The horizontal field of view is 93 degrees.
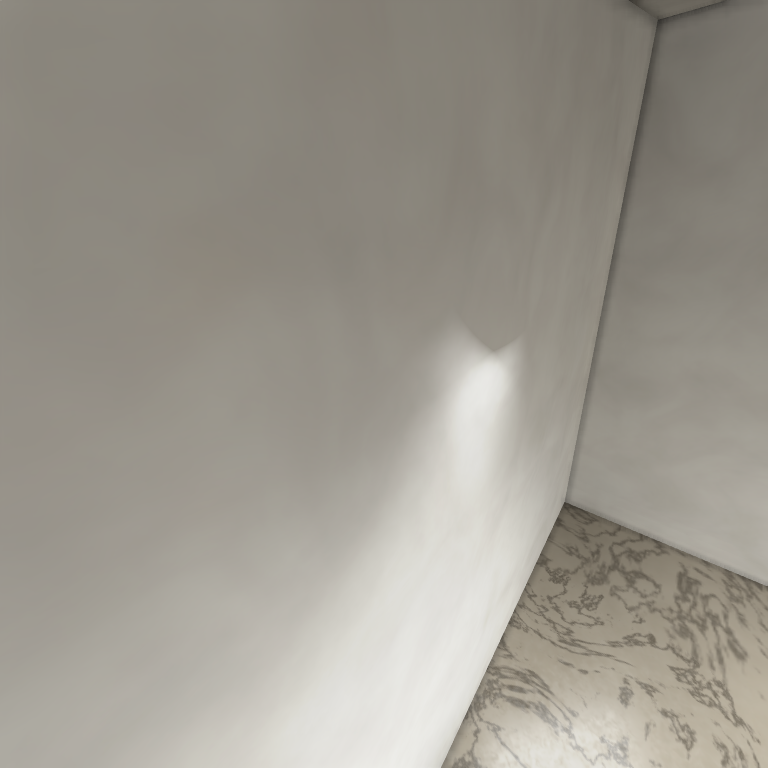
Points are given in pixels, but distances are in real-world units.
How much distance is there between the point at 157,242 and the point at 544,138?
830mm

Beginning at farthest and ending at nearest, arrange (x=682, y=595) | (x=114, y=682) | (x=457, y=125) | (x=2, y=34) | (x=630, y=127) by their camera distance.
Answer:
(x=682, y=595)
(x=630, y=127)
(x=457, y=125)
(x=114, y=682)
(x=2, y=34)

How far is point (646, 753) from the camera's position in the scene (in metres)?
1.54

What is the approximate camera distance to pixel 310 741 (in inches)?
25.48

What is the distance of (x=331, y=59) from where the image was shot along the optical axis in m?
0.35

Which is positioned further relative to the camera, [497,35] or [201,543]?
[497,35]

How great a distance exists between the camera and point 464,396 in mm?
787

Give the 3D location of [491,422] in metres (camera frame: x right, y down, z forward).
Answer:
(0.289, 0.103, 0.965)

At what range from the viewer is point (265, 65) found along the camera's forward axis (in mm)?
303

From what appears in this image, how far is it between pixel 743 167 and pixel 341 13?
5.530 ft

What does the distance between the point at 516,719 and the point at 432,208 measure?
224.1 cm

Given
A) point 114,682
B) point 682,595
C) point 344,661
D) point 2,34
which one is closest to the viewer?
point 2,34

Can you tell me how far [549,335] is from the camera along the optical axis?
119.1 cm

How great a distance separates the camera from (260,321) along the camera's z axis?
0.36 metres

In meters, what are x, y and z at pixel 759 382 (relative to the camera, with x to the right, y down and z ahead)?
(1.636, -0.007, 1.566)

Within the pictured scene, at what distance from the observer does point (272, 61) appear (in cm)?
30.7

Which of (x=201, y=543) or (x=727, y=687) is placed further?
(x=727, y=687)

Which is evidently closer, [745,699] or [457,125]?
[457,125]

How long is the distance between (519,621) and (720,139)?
93.50 inches

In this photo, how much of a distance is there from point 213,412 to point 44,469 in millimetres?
123

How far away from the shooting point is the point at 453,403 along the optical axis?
2.470 feet

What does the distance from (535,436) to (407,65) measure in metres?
1.27

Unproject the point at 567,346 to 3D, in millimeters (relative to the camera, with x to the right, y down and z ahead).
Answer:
(732, -150, 1434)
